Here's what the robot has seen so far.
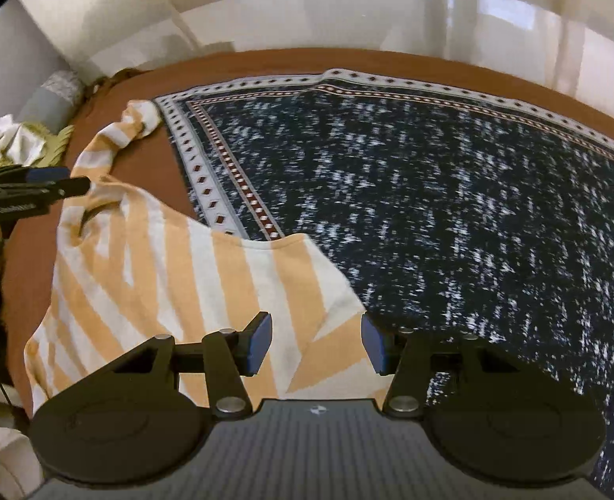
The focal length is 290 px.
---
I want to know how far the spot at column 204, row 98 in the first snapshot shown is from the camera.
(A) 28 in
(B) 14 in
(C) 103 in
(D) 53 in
B
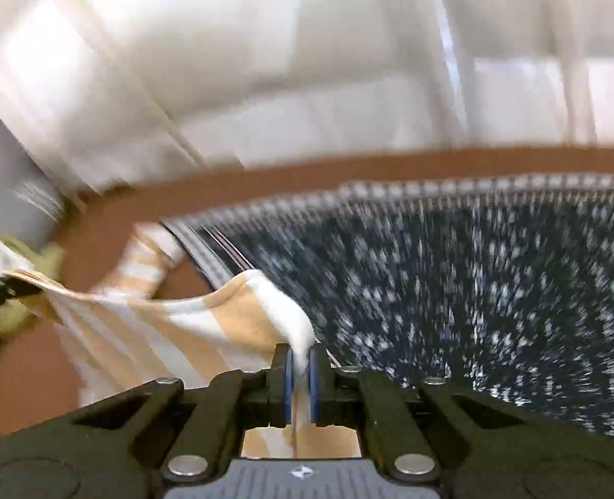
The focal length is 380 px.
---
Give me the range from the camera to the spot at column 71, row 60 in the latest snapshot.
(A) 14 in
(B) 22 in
B
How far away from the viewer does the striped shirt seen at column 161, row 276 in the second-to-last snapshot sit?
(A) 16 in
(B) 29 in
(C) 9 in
C
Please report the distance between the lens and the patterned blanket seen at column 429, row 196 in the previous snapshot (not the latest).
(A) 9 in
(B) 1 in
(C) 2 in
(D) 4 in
A
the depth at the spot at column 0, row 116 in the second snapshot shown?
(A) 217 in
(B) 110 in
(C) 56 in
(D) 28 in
D
